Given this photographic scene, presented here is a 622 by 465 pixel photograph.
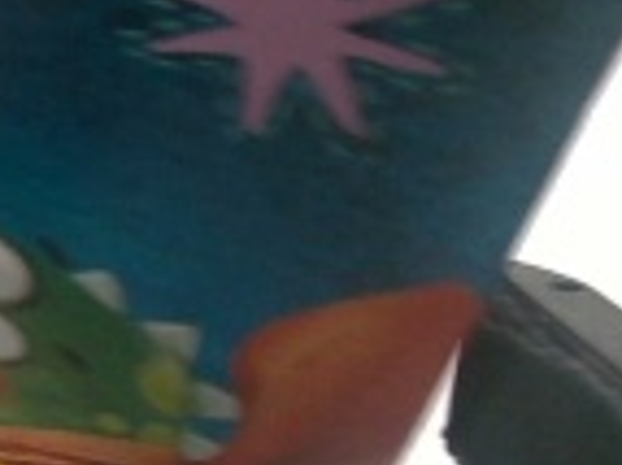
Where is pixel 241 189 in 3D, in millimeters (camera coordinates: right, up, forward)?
(-6, 3, 77)

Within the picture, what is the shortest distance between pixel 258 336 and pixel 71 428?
39mm

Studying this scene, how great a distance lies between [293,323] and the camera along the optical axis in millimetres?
87

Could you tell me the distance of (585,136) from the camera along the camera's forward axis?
1.001 ft

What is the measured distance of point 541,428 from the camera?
8.6 centimetres

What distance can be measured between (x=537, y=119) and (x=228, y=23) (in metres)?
0.022

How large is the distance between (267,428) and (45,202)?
3.4cm

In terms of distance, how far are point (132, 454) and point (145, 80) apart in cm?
6.0

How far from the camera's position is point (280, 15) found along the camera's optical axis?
65mm

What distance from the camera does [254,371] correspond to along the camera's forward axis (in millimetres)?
93

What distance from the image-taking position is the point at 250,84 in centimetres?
6.9

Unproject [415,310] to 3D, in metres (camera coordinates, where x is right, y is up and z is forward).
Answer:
(0.008, -0.007, 0.084)

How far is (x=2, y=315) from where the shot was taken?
0.096 m

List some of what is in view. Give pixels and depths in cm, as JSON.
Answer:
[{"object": "cover", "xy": [102, 93], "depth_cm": 7.2}]

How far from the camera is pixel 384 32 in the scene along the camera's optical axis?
6.5 cm
